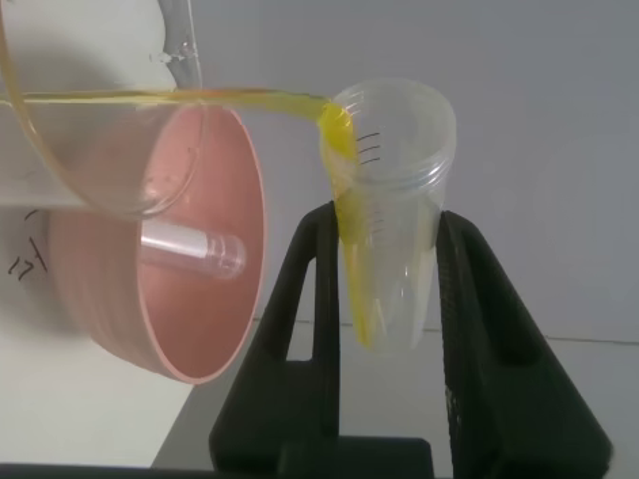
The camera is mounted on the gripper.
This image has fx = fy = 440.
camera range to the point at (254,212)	29.8 cm.
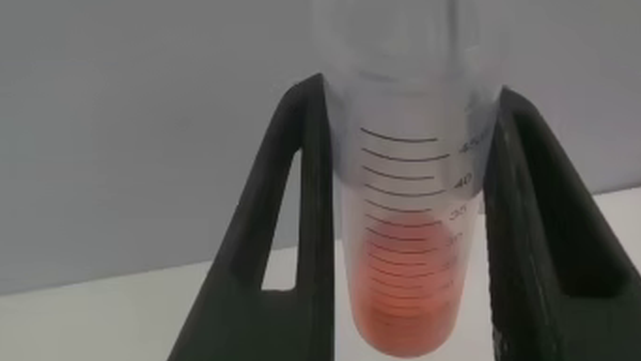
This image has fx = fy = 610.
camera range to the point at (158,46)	32.5 cm.
